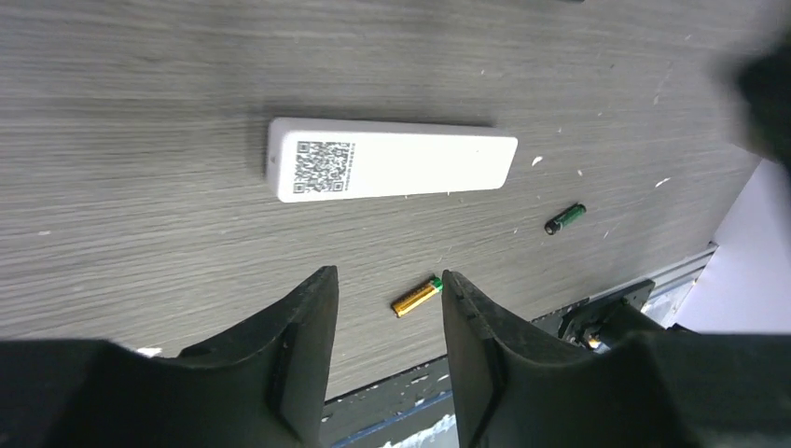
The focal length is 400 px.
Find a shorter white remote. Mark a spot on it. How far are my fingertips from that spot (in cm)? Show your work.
Where the fingertips would meet: at (386, 274), depth ≈ 14.9 cm
Shorter white remote: at (336, 159), depth ≈ 18.8 cm
Forward = object depth - fingertip depth = 18.8 - 14.9 = 3.9 cm
Right of the fingertips ≈ -2.4 cm
Down from the fingertips ≈ -4.9 cm
Total distance = √(forward² + right² + down²) = √(3.9² + (-2.4)² + (-4.9)²) = 6.7 cm
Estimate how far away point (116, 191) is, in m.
0.17
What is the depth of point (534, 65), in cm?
25.4
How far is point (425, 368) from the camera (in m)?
0.37
